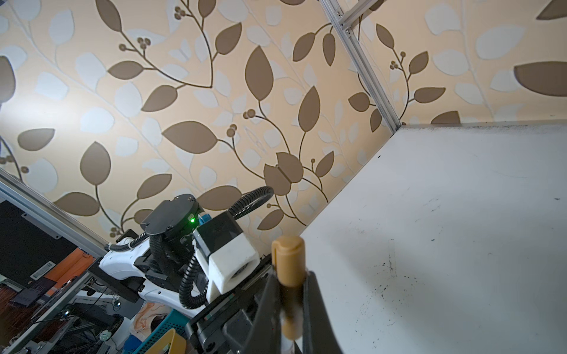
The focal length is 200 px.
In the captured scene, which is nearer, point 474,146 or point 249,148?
point 474,146

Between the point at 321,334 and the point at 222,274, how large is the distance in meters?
0.097

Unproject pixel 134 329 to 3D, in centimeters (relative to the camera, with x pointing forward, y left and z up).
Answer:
(72.3, 56.9, -53.8)

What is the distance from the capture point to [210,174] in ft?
2.182

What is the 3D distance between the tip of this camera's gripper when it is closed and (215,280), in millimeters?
80

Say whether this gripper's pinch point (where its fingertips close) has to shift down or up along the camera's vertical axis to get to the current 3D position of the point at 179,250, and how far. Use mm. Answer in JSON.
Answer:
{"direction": "down", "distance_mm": 31}

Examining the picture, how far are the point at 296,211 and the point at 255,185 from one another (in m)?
0.192

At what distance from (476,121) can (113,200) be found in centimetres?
109.0

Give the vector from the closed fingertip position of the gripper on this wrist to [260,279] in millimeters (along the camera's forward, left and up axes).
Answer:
(110, 30, -54)

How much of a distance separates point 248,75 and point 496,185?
688mm

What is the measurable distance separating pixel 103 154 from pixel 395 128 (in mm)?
1011

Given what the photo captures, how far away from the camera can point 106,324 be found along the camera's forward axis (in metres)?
0.993

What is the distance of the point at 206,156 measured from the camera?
0.652m

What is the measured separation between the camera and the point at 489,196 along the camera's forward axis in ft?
1.302

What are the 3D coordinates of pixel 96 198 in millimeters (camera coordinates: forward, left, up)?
(585, 575, -73)

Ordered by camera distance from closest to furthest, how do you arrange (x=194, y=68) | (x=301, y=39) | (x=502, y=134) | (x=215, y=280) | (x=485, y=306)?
(x=215, y=280) → (x=485, y=306) → (x=502, y=134) → (x=194, y=68) → (x=301, y=39)

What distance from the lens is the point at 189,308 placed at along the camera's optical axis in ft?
0.635

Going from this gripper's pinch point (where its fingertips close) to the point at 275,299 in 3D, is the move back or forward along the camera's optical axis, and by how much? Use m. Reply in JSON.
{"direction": "back", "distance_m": 0.020}

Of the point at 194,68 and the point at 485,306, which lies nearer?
the point at 485,306

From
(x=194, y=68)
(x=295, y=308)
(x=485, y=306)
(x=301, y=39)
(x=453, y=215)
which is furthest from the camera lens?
(x=301, y=39)

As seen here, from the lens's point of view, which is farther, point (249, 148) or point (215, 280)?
point (249, 148)

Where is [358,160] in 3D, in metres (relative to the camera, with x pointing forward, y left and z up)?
(0.836, -0.287, 0.044)

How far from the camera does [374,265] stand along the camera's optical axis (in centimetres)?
45.4

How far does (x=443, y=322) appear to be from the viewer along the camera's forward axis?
0.312 meters

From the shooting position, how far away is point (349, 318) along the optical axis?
0.408m

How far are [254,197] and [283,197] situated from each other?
548 mm

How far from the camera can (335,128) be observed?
2.550 feet
